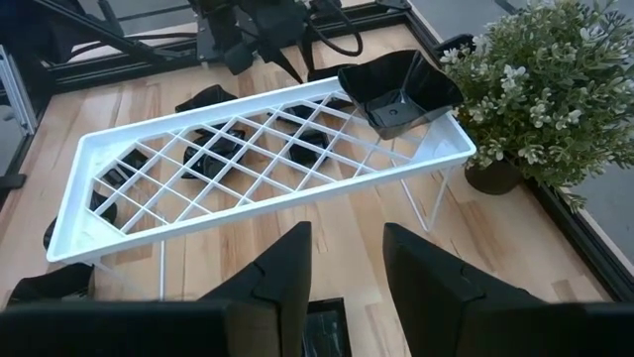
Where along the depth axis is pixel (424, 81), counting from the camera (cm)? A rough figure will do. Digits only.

29

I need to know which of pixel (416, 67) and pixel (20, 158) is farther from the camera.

pixel (20, 158)

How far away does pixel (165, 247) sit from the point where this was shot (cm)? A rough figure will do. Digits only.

41

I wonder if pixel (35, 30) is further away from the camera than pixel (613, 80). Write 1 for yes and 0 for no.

1

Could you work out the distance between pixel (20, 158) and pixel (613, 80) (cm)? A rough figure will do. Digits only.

76

